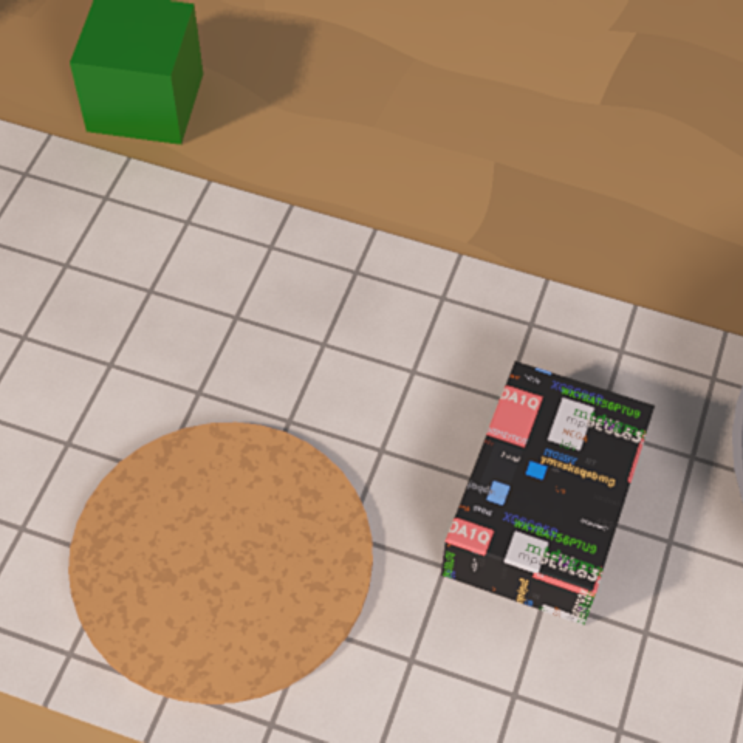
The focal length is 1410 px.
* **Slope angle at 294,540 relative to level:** 0°
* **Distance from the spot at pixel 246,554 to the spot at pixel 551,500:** 10.4 cm
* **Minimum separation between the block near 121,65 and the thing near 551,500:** 17.6 cm
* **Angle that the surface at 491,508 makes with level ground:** 0°
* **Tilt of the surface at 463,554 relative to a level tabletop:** 89°
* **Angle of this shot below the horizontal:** 58°
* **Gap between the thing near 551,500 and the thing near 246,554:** 2.3 cm
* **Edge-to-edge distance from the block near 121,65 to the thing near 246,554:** 13.5 cm
